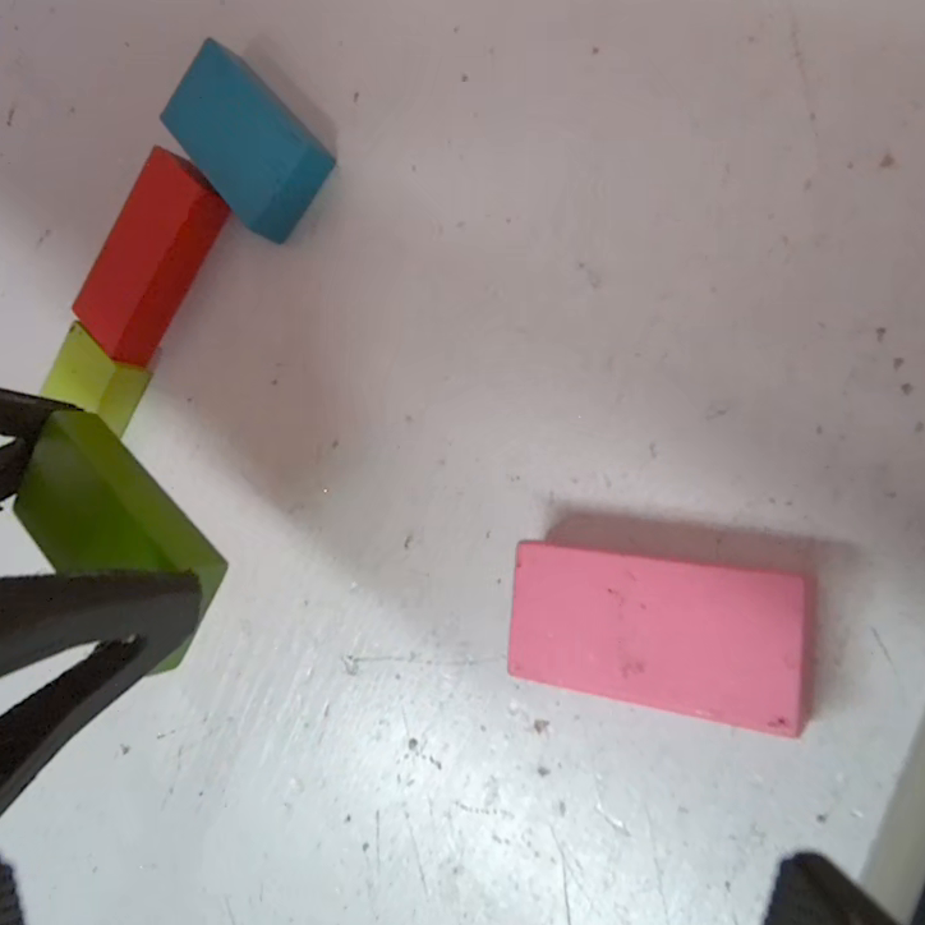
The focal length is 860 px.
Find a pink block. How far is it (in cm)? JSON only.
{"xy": [658, 636], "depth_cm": 17.7}
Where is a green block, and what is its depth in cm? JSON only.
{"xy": [109, 511], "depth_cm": 20.2}
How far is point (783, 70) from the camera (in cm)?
19.0
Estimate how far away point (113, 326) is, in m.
0.278
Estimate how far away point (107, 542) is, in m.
0.201
